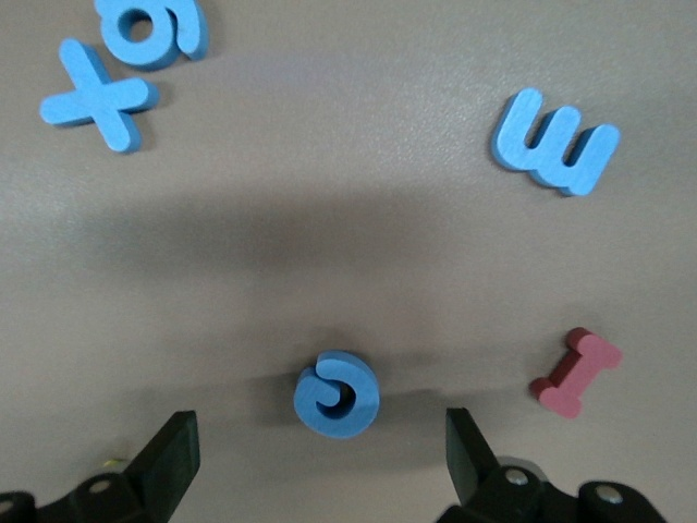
Where does the curled blue letter seen at (x=334, y=413) sit relative to the end effector, in its frame, along all three axes? Use millimetres. Number only. Count right and down and forward as positive. [+5, -1, +1]
